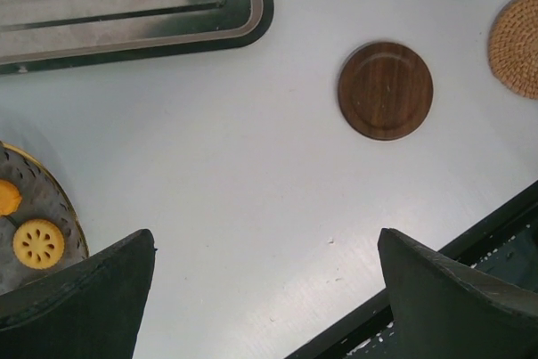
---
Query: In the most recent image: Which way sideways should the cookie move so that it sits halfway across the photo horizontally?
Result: Right.
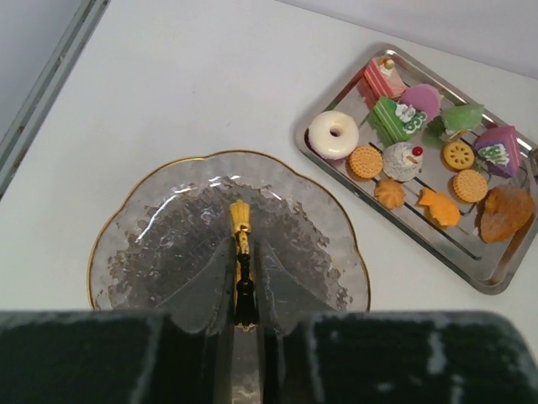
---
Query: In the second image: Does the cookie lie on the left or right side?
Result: Right.
